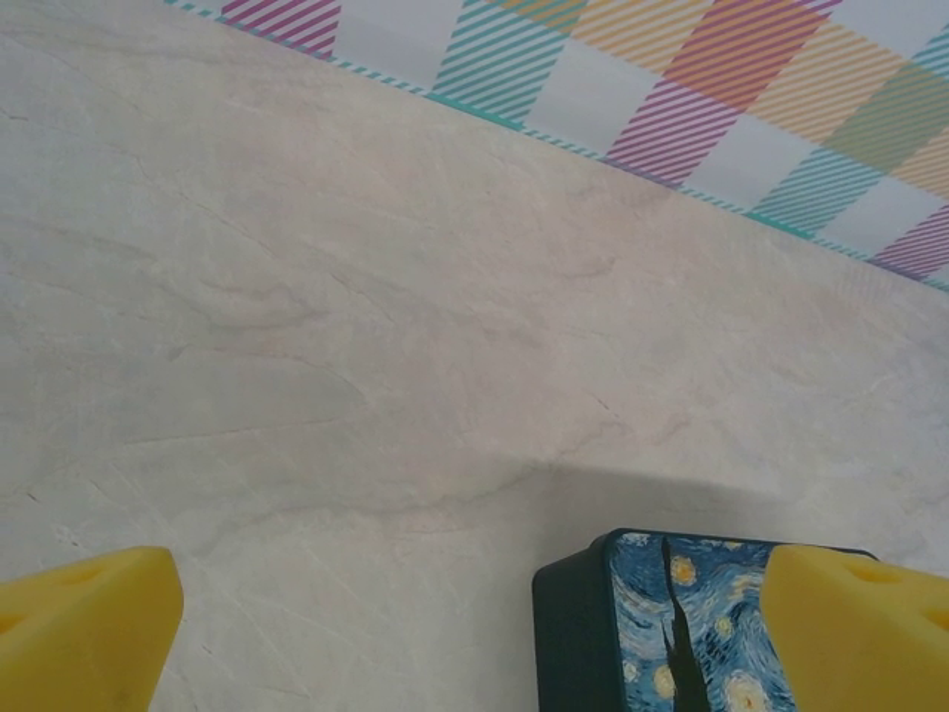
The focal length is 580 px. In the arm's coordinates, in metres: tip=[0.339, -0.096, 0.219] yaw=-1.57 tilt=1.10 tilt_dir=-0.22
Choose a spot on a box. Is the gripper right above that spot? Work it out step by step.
Box: at (638, 623)
Where the gripper would land: (290, 687)
Error right in the image ≈ 0.126 m
Error up in the image ≈ 0.020 m
Image right, in the arm's axes = (cos(yaw), sin(yaw)) = (cos(-1.57), sin(-1.57)) = (0.001, -1.000)
Image up, in the arm's axes = (-sin(yaw), cos(yaw)) = (1.000, 0.001)
Move = error right × image right + error up × image up = 0.126 × (0.001, -1.000) + 0.020 × (1.000, 0.001) = (0.020, -0.126) m
Goal = tip + move = (0.339, -0.096) + (0.020, -0.126) = (0.359, -0.222) m
Distance to move = √(0.020² + (-0.126)²) = 0.128 m
Lined up (within 0.02 m)? 0.128 ≥ 0.02, so no
